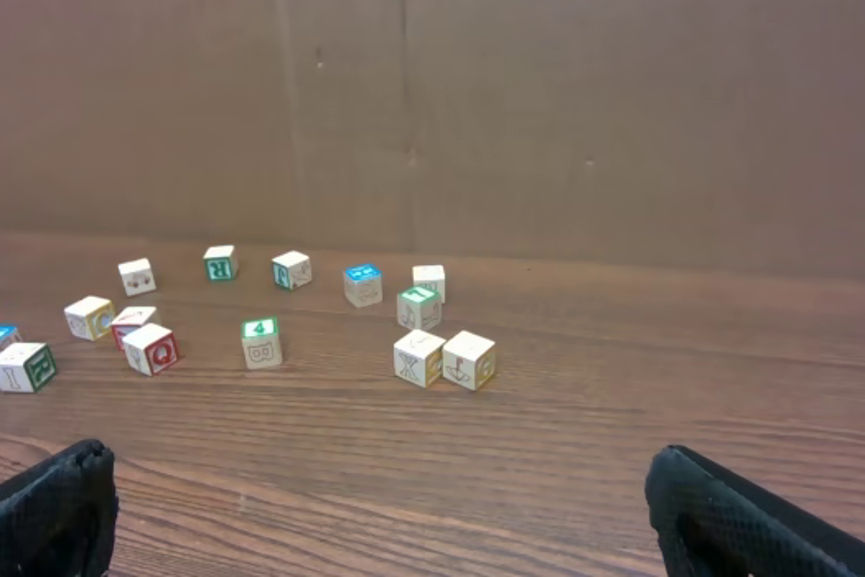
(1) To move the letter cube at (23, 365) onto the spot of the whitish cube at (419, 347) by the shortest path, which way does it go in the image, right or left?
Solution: right
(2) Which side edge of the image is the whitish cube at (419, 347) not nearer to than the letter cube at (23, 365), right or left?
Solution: left
